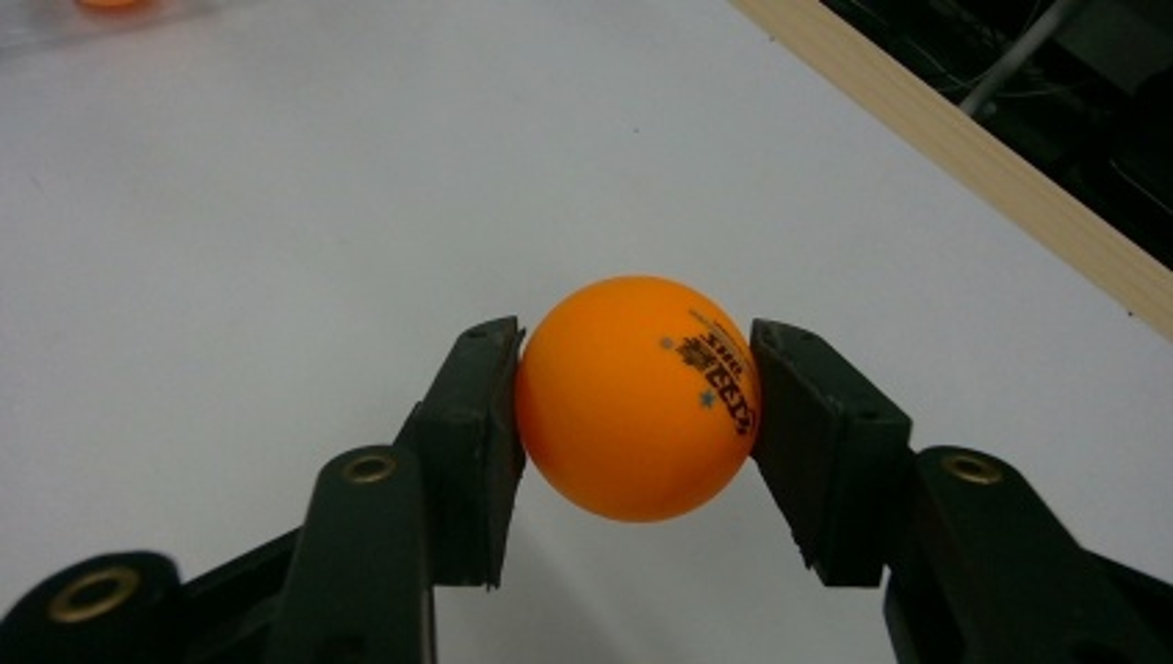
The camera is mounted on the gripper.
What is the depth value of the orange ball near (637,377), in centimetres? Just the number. 8.0
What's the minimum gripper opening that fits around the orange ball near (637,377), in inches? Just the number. 1.4
